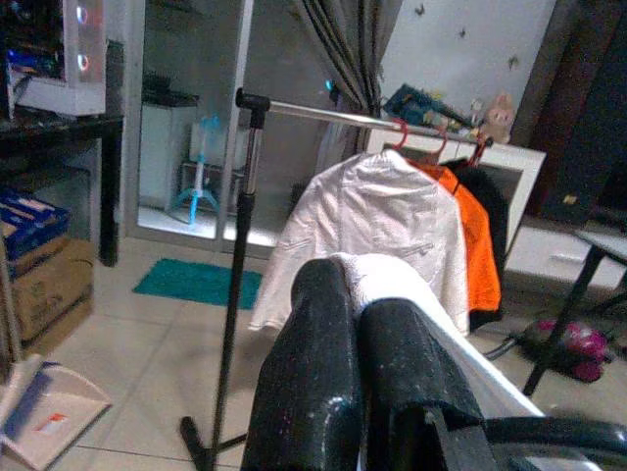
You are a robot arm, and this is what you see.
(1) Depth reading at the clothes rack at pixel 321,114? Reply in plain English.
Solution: The estimated depth of the clothes rack at pixel 321,114 from the camera is 0.742 m.
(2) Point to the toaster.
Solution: I can't spot any toaster.
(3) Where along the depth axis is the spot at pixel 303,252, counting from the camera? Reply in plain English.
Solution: The camera is separated from the spot at pixel 303,252 by 0.930 m.
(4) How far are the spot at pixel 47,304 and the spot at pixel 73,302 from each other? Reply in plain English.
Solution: The distance separating the spot at pixel 47,304 and the spot at pixel 73,302 is roughly 0.143 m.
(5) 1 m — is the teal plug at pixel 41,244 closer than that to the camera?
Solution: There isn't a teal plug in this view.
